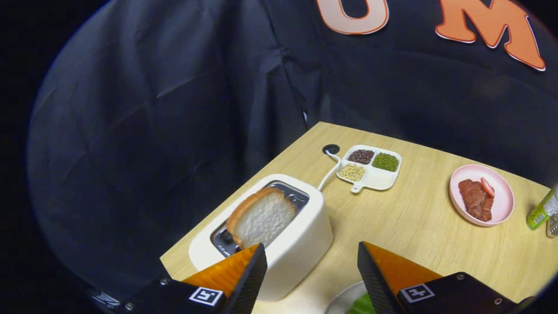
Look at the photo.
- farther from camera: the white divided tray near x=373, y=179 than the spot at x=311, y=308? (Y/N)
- Y
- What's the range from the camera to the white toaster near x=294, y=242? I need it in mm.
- 217 millimeters
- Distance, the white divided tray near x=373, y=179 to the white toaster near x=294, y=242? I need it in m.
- 0.316 meters
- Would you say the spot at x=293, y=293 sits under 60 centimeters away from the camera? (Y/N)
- Y
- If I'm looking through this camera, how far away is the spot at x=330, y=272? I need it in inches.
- 11.8 inches
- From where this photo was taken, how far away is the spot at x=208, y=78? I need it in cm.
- 75.2 centimeters
